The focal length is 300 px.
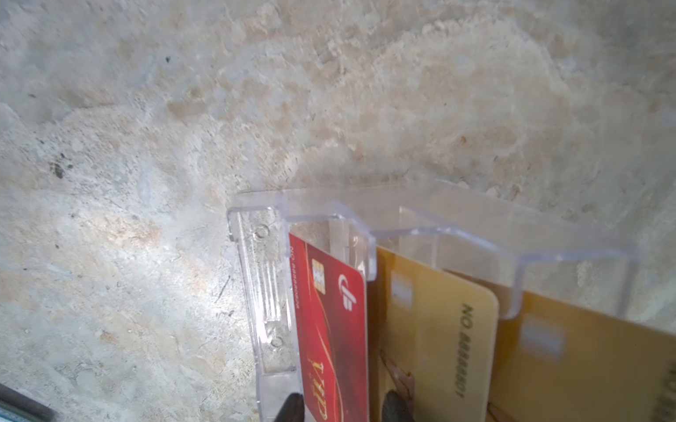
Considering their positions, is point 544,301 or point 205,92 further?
point 205,92

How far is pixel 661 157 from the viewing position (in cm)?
15.8

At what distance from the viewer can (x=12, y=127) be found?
0.134 meters

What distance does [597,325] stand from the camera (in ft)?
0.194

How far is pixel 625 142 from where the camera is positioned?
0.155 metres

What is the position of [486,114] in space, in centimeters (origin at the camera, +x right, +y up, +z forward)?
(7.1, 4.2, 14.7)

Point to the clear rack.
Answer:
[478,231]

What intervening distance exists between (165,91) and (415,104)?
0.113 m

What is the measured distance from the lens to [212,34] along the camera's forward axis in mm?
133

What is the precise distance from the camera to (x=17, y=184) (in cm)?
13.9

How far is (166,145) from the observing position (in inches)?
5.51

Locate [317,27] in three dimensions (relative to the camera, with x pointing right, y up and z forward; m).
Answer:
(-0.009, 0.073, 0.135)

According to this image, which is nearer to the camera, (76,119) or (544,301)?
(544,301)

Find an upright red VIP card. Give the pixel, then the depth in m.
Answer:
(331, 345), 0.104 m

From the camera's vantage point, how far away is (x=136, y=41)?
0.132 meters

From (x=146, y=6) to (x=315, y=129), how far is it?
3.18 inches

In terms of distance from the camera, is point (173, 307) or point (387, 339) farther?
point (173, 307)

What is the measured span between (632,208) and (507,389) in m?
0.152

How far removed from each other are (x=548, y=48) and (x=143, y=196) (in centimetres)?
20.0
